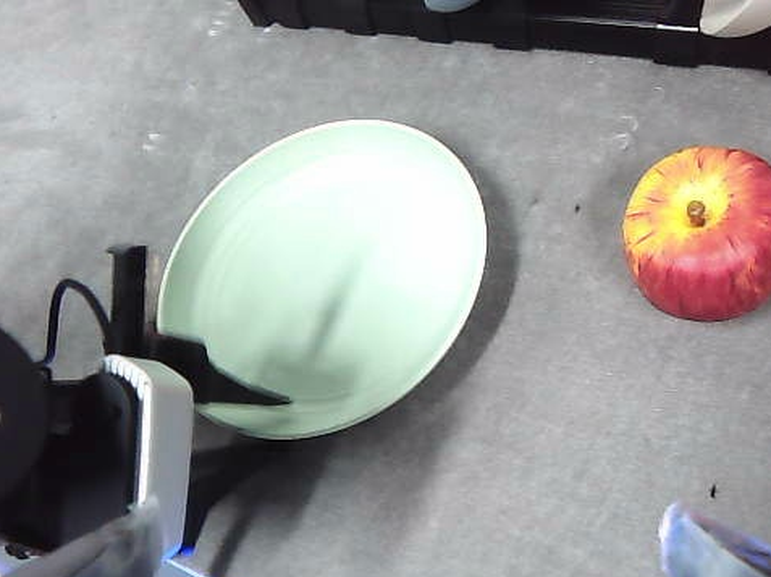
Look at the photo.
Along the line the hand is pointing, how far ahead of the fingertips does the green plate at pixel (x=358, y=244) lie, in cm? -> Close to 31.7 cm.
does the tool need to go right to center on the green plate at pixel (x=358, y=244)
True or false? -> false
